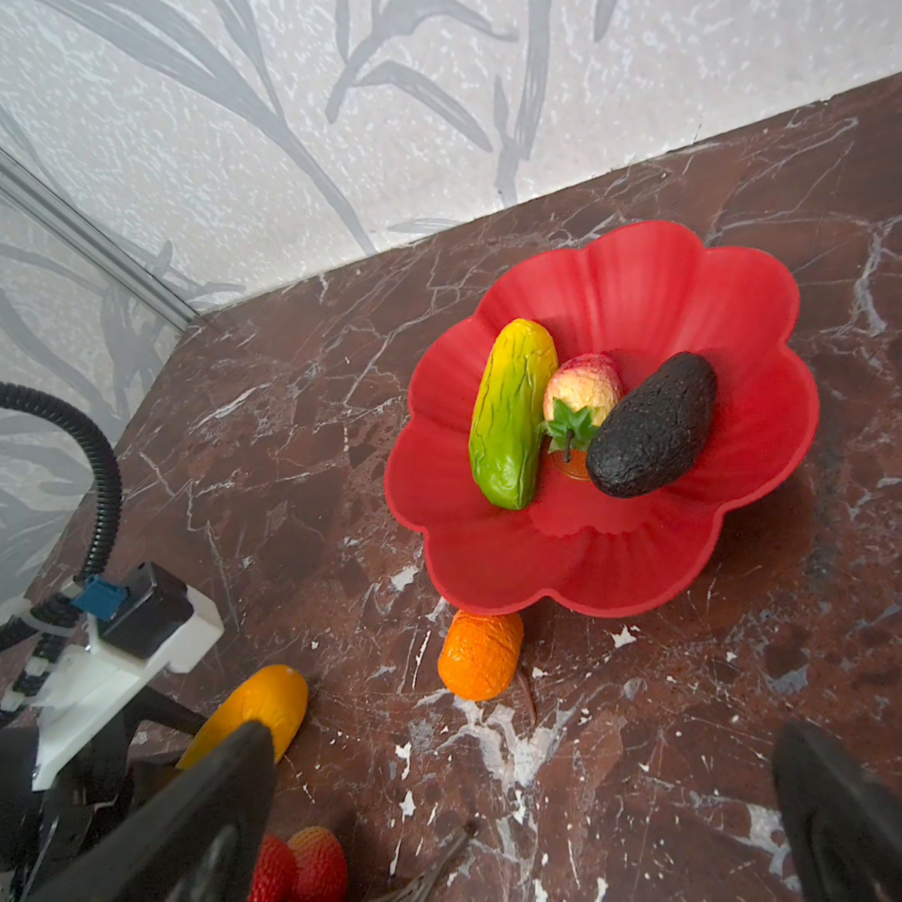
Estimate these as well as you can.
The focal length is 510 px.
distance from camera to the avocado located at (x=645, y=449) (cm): 25.4
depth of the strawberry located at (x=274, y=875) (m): 0.227
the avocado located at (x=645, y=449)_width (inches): 1.9
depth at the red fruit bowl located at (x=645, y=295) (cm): 34.4
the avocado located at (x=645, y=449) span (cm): 8.4
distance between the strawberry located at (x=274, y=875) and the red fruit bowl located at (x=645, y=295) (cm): 35.7
